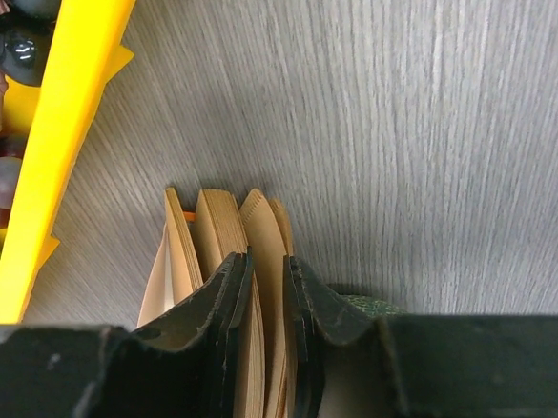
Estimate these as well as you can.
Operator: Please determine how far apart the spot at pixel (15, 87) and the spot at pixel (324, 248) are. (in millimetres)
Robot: 167 mm
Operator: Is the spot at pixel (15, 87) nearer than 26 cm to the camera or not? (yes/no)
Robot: Yes
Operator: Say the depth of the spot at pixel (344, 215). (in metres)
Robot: 0.199 m
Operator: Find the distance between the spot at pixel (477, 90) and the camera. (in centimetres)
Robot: 15.2 cm
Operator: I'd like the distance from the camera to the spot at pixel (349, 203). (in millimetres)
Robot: 194 mm
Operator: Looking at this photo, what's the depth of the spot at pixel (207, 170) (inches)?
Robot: 7.3 in
